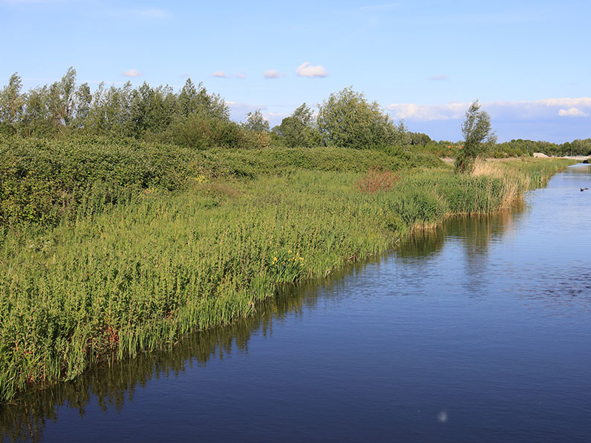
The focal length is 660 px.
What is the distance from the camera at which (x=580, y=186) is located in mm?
59973

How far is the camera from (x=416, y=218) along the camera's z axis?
28.6m

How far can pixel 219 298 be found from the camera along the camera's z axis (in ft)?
44.2

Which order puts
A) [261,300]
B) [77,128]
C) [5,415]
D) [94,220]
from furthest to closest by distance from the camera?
[77,128] → [94,220] → [261,300] → [5,415]

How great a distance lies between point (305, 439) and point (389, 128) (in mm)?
67329

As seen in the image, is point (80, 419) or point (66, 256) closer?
point (80, 419)

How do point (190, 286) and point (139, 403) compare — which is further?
point (190, 286)

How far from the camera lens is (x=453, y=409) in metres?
9.30

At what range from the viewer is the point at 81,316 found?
33.8 ft

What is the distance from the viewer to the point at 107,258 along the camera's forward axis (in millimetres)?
13130

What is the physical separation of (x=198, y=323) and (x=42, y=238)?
5503 millimetres

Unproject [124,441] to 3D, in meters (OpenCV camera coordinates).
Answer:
(-2.15, 2.77, 8.26)

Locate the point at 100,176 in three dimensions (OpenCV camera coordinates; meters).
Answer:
(-6.52, -1.52, 22.01)

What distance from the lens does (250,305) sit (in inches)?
570

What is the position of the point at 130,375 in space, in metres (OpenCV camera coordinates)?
(-2.65, 2.47, 10.53)

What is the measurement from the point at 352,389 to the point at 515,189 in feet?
110

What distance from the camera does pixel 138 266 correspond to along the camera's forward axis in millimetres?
13050

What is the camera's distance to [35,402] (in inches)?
366

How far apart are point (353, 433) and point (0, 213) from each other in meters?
12.2

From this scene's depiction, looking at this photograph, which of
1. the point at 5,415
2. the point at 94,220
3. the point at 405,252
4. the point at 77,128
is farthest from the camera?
the point at 77,128

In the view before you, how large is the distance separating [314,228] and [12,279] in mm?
11036

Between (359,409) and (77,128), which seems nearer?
(359,409)

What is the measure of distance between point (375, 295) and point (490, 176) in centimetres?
2658
